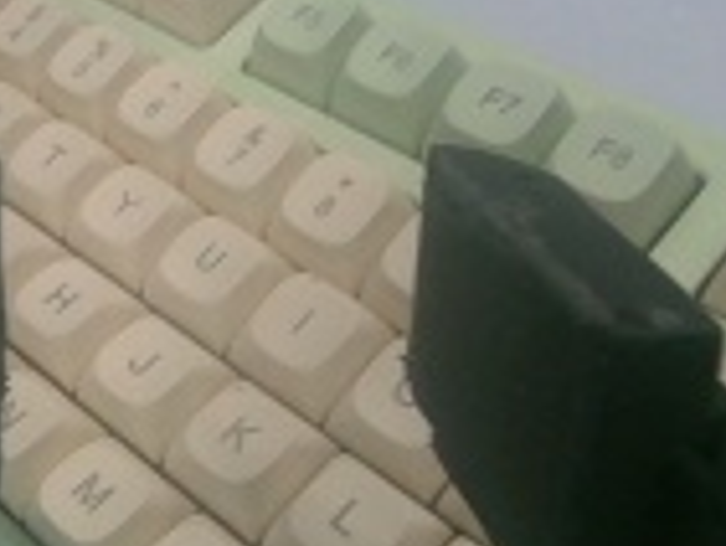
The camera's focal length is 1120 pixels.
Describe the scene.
A close-up, slightly blurry view shows a keyboard with cream letter keys and pale green function keys, set at an angle. A dark, blocky object, likely a gripper finger, covers part of the right side. A plain pale surface is visible in the top right corner.

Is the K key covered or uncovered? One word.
Uncovered

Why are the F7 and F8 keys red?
The F7 and F8 keys aren't red; they are pale green.

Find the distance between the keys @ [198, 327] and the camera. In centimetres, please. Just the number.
16.7

